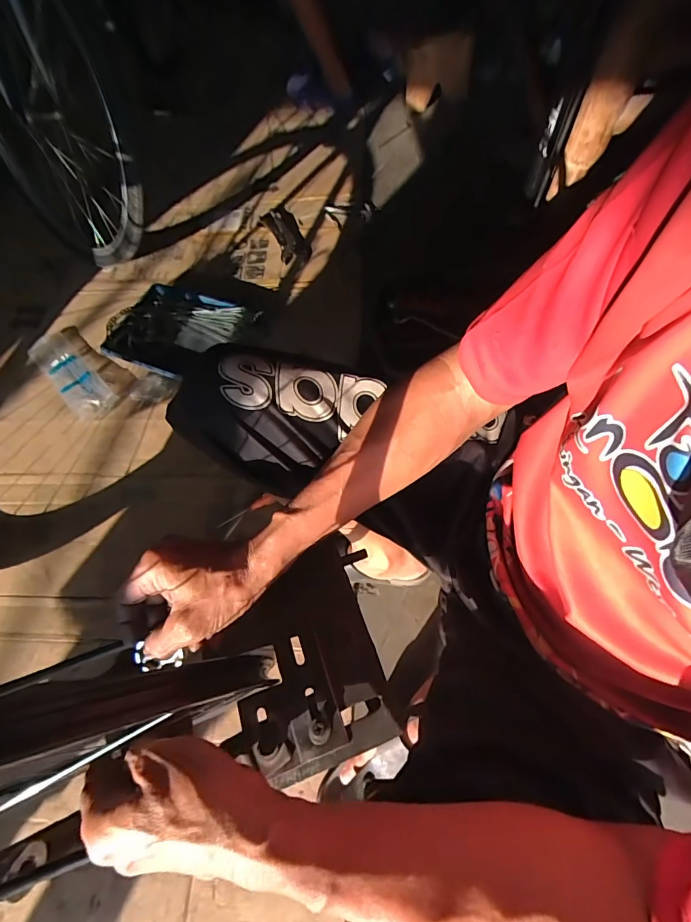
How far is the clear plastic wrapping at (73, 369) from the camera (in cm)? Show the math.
Opposite edges: (45, 335), (109, 412)
Real size ≈ 23.5 cm
Size in the image = √((109 - 45)² + (412 - 335)²) = 100 px
Focal length ≈ 410 px
Distance = focal length × real size / size in the image = 410 × 23.5 / 100 = 96.3 cm
